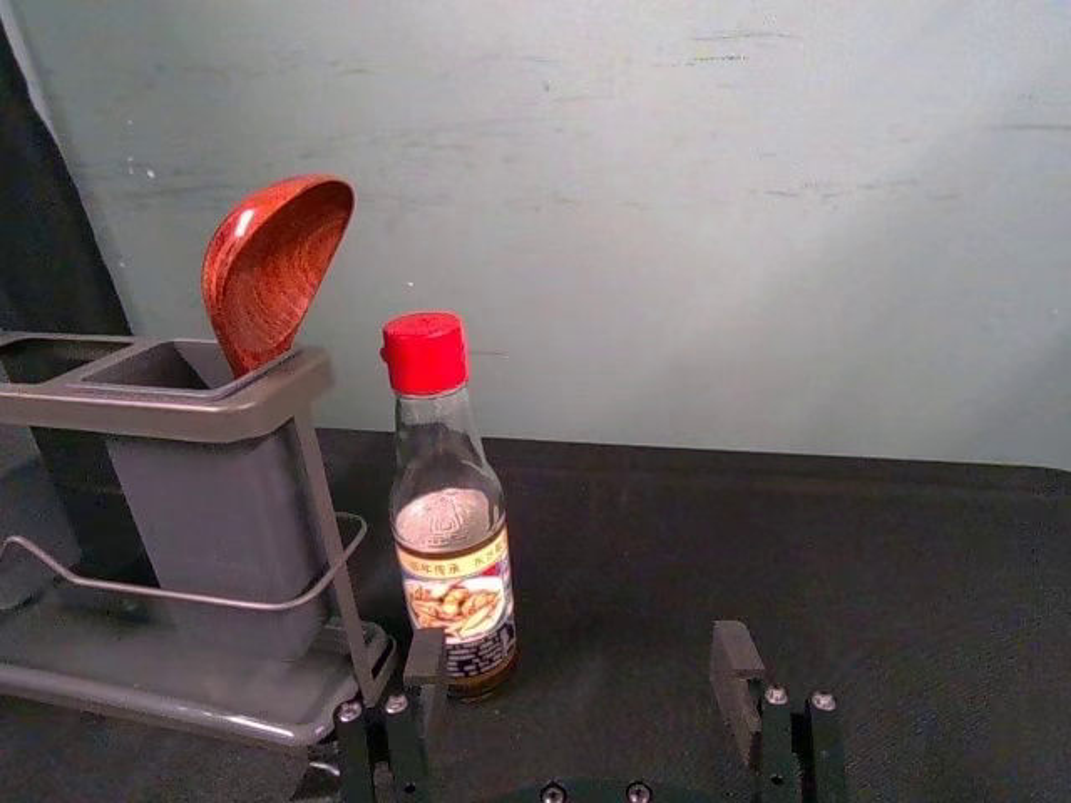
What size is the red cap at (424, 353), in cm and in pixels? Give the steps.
True span ~ 3.3 cm
Edges: (384, 358), (465, 349)
Span in the image = sqrt((465 - 384)**2 + (358 - 349)**2) = 81 px
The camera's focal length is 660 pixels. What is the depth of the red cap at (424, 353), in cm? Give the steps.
Distance = focal length * true span / span in the image = 660 * 3.3 / 81 = 26.9 cm
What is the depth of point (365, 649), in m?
0.299
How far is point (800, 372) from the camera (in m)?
0.760
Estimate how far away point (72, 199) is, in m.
0.815
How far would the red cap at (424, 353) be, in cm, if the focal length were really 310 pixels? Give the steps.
Distance = focal length * true span / span in the image = 310 * 3.3 / 81 = 12.6 cm
